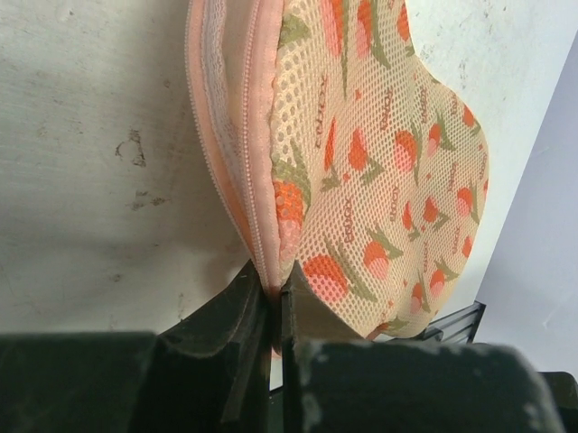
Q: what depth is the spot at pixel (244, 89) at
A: Depth: 0.106 metres.
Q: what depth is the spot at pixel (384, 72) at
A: Depth: 0.210 metres.
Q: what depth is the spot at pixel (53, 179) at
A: Depth: 0.128 metres.
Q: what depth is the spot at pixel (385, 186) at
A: Depth: 0.226 metres.
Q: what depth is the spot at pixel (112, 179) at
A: Depth: 0.142 metres.
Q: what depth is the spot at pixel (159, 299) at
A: Depth: 0.175 metres.
